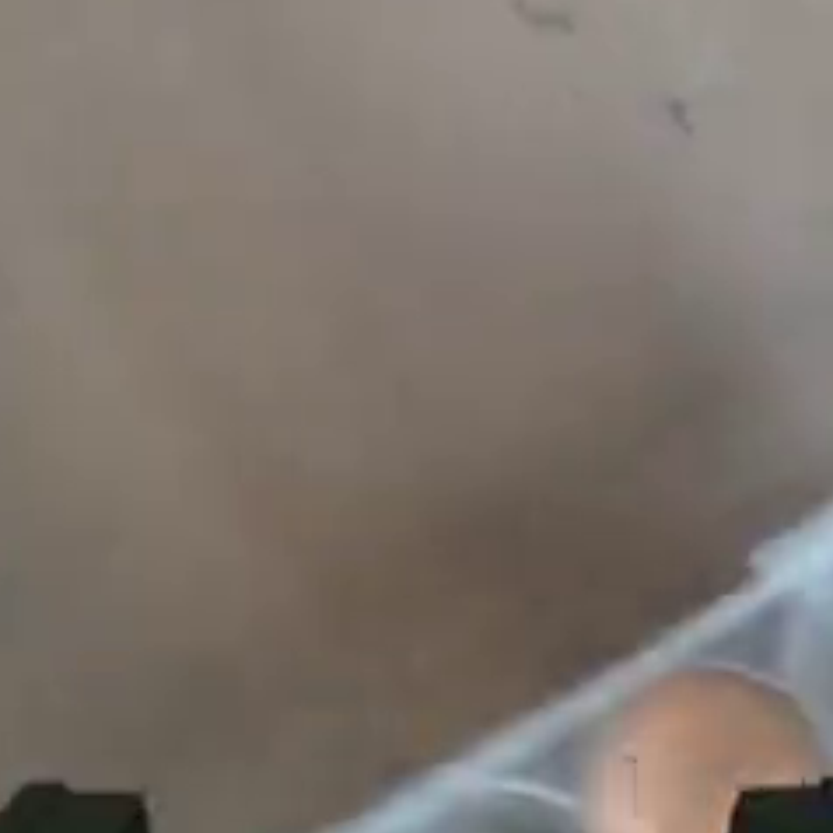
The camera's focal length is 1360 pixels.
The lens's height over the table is 285 mm.
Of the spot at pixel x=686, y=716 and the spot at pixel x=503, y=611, the spot at pixel x=686, y=716 is higher.
